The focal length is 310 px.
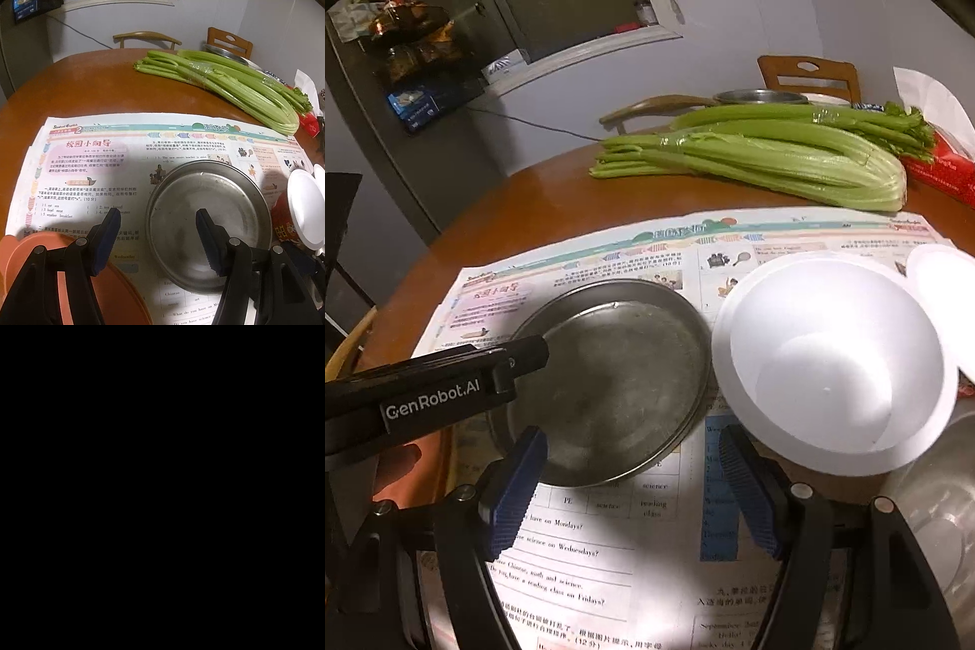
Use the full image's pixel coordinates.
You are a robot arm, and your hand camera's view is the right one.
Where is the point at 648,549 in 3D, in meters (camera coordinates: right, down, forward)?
(0.000, 0.103, 0.113)

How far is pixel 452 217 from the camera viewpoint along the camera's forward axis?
2.754 feet

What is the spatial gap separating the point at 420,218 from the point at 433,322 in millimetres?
676

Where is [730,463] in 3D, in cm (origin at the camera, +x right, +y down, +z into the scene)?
(3.0, 4.9, 9.9)

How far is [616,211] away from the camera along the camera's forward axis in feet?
1.05

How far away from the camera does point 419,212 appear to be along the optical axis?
68.0 centimetres

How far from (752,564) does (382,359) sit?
43.6 centimetres

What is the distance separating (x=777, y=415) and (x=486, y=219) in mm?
512

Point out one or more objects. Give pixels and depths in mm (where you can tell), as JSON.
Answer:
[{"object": "round steel plate", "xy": [608, 380], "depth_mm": 181}, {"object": "red tissue box", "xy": [953, 171]}, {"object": "steel bowl", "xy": [963, 510]}, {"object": "white bowl", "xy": [828, 364], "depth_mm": 150}]

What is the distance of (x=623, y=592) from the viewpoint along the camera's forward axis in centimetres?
10.0

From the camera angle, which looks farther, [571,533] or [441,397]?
[571,533]

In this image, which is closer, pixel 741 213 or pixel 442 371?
pixel 442 371

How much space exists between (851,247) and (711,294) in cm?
13.2

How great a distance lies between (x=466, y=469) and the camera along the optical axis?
0.524 ft

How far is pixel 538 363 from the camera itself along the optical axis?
0.16m

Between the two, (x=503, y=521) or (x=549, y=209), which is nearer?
(x=503, y=521)

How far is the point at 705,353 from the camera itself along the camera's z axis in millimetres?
168

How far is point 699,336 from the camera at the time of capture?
175 mm
